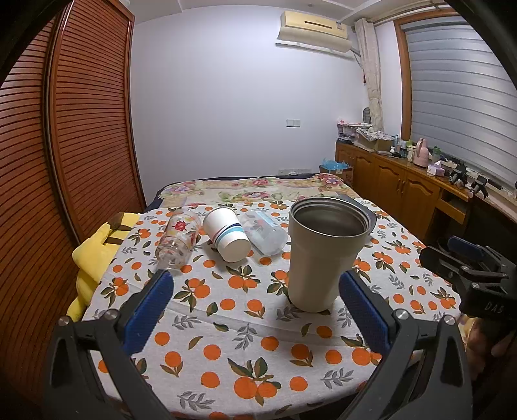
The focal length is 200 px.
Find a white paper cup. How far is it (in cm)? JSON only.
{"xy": [226, 238], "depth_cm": 30.9}
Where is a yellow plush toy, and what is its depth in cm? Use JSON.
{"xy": [94, 252], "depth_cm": 41.7}
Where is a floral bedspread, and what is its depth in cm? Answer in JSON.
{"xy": [258, 187], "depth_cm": 138.5}
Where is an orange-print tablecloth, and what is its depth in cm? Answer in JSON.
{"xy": [246, 339], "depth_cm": 20.2}
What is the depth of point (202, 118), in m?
1.94
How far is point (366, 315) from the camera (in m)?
0.07
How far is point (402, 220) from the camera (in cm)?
134.0
